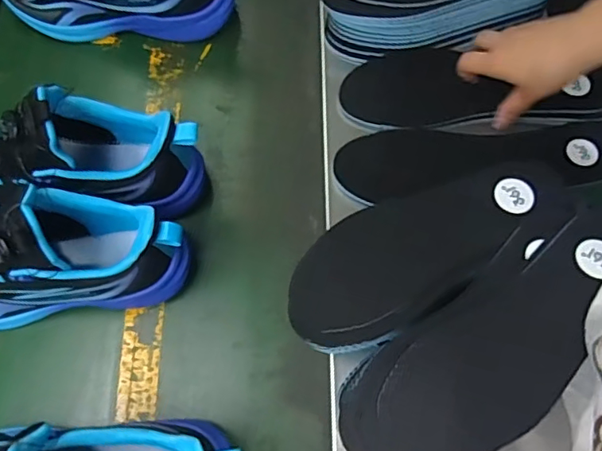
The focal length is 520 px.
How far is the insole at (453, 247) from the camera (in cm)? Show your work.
Edges: (291, 327), (557, 175)
Actual span ≈ 22.1 cm
Apparent span = √((557 - 291)² + (327 - 175)²) = 306 px
Depth = focal length × actual span / apparent span = 520 × 22.1 / 306 = 37.6 cm
